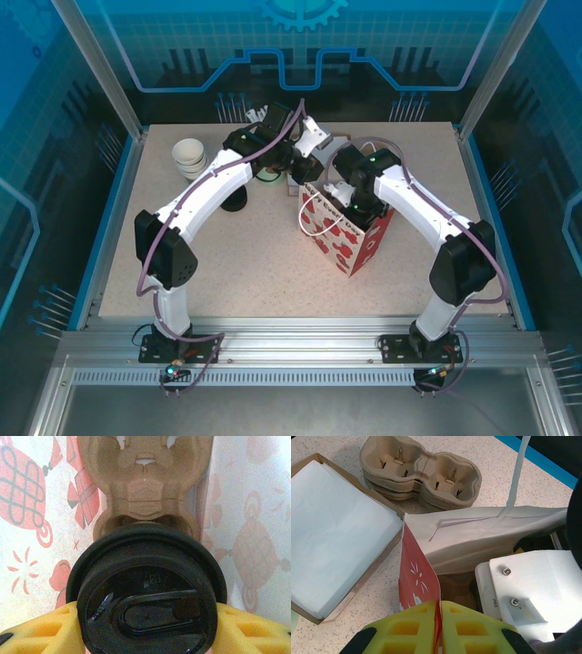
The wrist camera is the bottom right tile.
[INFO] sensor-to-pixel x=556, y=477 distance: 0.510 m
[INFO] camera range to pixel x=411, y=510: 0.381 m
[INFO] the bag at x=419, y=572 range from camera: 0.109 m
